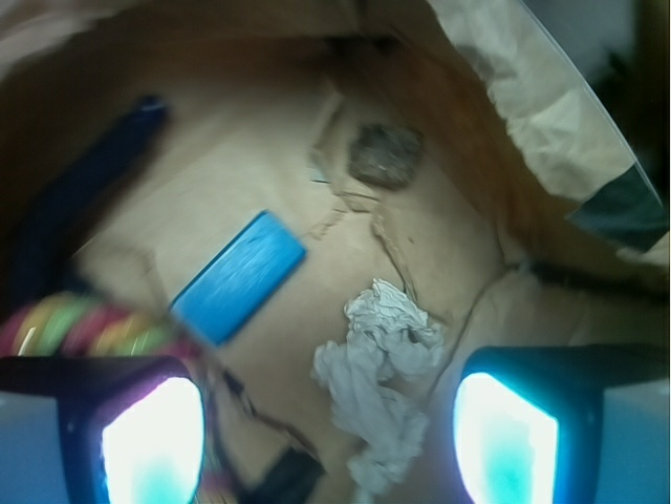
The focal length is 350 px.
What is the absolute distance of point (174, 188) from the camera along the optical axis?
6.62 inches

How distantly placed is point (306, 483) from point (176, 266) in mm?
126

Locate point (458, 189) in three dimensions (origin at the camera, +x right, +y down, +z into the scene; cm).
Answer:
(7.5, -3.6, 18.4)

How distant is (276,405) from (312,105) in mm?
151

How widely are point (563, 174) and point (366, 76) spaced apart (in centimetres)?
11.3

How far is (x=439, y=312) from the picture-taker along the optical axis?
183mm

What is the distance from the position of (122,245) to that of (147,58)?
85 millimetres

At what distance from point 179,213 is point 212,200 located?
0.017 m

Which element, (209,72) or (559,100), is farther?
(209,72)

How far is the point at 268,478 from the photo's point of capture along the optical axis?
167 millimetres

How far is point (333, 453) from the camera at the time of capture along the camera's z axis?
0.560ft

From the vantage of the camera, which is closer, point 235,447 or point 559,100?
point 559,100

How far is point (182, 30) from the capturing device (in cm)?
13.1

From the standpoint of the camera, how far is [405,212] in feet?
0.599

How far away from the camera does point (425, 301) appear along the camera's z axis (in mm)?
183

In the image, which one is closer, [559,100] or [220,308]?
[559,100]

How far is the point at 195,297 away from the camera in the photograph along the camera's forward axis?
156 millimetres

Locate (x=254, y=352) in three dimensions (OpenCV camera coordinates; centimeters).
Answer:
(-3.2, 4.7, 17.0)

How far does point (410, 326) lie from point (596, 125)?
0.098 metres

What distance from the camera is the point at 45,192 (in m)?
0.145

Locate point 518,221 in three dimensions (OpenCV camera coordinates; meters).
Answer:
(0.105, -0.019, 0.177)
